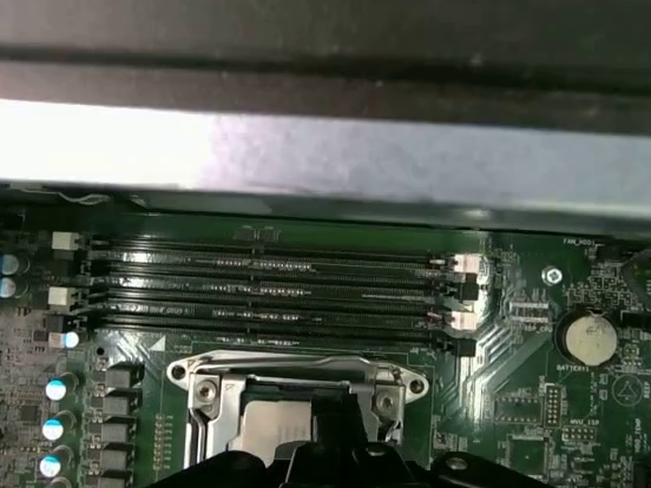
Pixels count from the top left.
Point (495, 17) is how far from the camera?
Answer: 3.7 cm
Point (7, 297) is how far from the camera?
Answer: 17.9 cm
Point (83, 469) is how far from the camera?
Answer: 18.1 cm
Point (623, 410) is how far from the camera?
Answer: 19.0 cm
